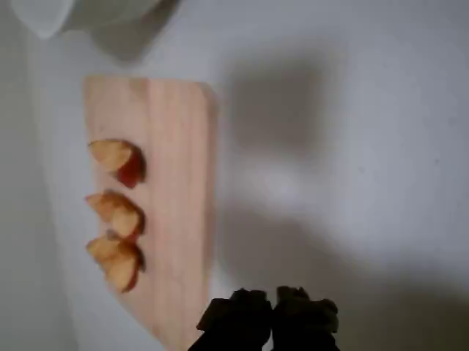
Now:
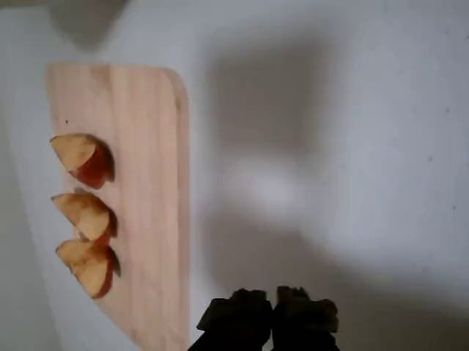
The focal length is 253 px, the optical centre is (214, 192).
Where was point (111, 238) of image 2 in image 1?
[139, 236]
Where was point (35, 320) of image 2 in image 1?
[55, 318]
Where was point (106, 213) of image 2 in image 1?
[136, 212]
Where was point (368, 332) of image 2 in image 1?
[381, 320]
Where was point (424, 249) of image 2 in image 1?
[432, 242]
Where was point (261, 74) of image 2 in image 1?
[286, 88]
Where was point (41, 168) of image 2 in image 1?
[72, 171]
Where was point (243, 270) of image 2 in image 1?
[264, 265]
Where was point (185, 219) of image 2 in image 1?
[211, 217]
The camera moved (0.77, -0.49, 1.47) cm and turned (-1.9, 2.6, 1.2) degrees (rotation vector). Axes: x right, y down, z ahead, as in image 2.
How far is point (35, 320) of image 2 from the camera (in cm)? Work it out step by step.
Match in image 1: (55, 318)
Lens distortion: small
Without the rotation = (55, 318) rotated by (1.9, -2.6, -1.2) degrees = (44, 315)
Disparity in x = 44 - 35 = 9 px, too small to triangulate
Depth ≈ 49.3 cm
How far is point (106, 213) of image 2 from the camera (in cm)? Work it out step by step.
Match in image 1: (136, 212)
Lens distortion: small
Without the rotation = (136, 212) rotated by (1.9, -2.6, -1.2) degrees = (124, 206)
Disparity in x = 124 - 106 = 18 px
Pixels from centre = 124 - 214 = -90 px
Depth = (focal length × move right - pixels from centre × move ahead) / disparity = (253 × 0.77 - (-90) × 1.47) / 18 = (194.81 - (-132.3)) / 18 = 327.11 / 18 = 18.2 cm
